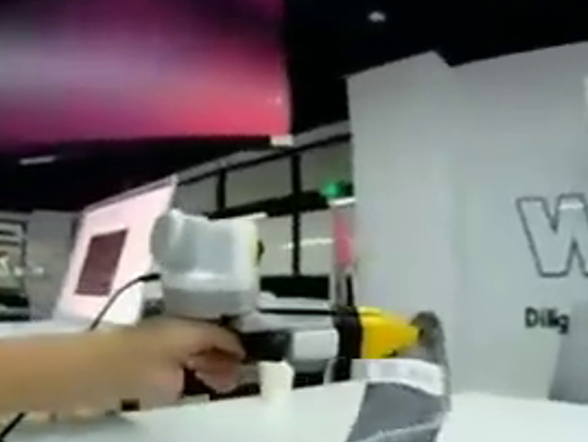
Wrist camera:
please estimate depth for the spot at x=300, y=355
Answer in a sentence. From the viewpoint of this photo, the spot at x=300, y=355 is 1.0 ft away.
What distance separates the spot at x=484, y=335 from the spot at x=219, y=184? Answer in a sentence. Going straight from the spot at x=484, y=335 to the spot at x=219, y=184 covers 10.8 ft.
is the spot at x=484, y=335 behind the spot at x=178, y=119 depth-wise Yes
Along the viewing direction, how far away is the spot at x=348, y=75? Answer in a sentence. Along the camera's viewing axis, the spot at x=348, y=75 is 11.1 ft out.
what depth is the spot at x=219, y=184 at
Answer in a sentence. Looking through the camera, the spot at x=219, y=184 is about 16.5 ft away.
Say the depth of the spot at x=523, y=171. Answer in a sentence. The camera is separated from the spot at x=523, y=171 by 8.6 ft.
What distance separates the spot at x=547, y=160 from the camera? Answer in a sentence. Seen from the camera, the spot at x=547, y=160 lies at a depth of 8.3 ft.
